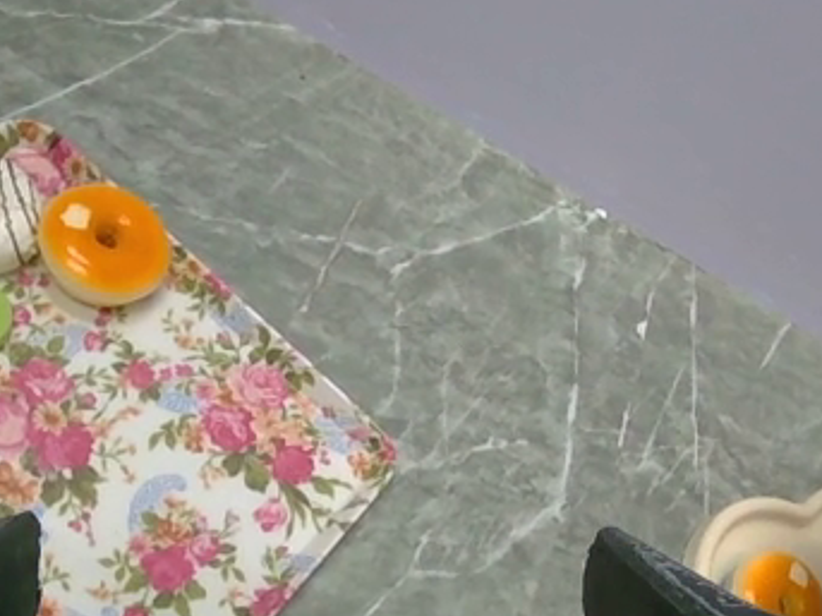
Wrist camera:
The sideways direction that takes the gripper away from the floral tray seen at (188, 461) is right.
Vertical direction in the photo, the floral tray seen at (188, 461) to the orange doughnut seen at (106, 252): up.
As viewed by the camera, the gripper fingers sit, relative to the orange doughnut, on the right.
